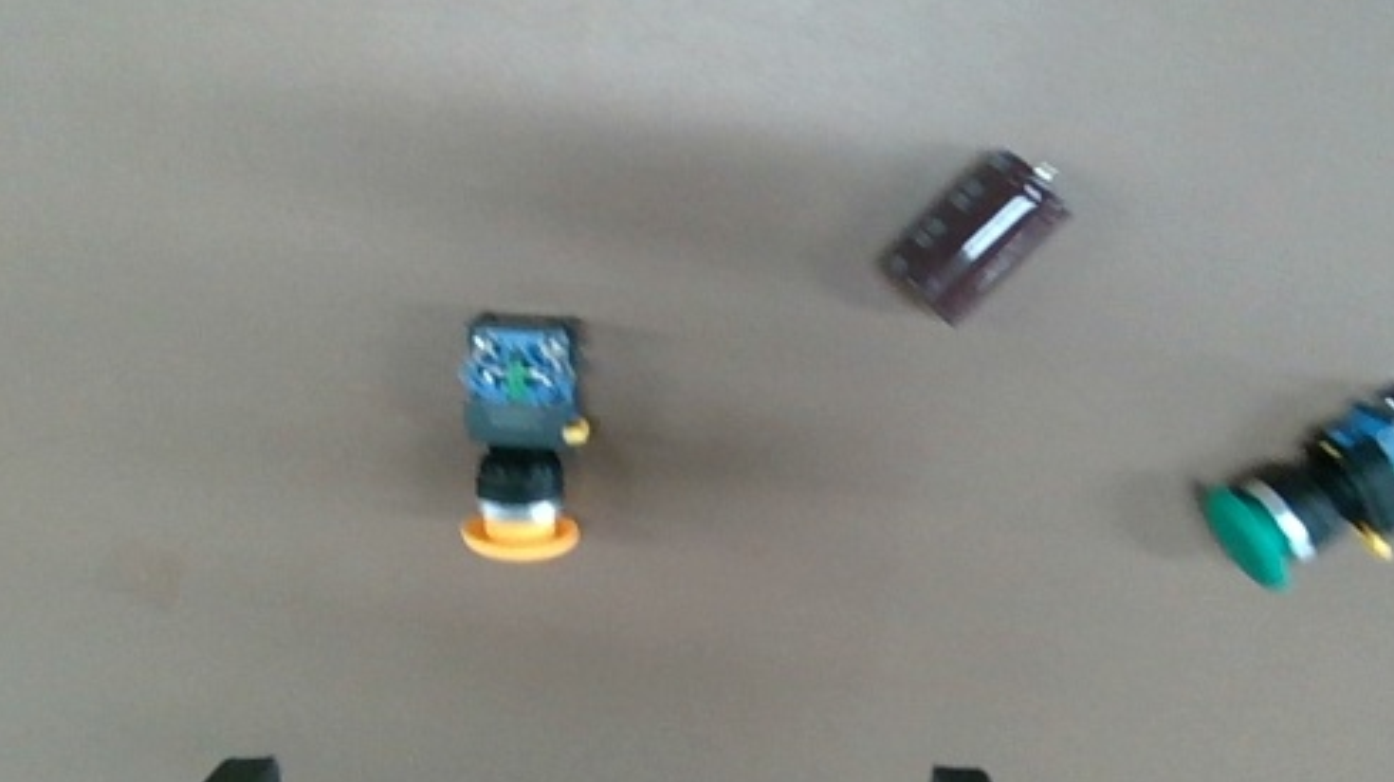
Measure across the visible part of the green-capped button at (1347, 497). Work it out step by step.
Actual span ≈ 4.5 cm
Endpoints: (1314, 433), (1379, 556)
Apparent span = sqrt((1379 - 1314)^2 + (556 - 433)^2) = 139 px
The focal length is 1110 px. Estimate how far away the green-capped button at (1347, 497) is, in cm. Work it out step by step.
Depth = focal length * actual span / apparent span = 1110 * 4.5 / 139 = 35.9 cm
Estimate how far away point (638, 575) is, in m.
0.400
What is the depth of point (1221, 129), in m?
0.352
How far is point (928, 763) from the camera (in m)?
0.419
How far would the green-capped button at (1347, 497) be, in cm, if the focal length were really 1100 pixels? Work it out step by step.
Depth = focal length * actual span / apparent span = 1100 * 4.5 / 139 = 35.6 cm
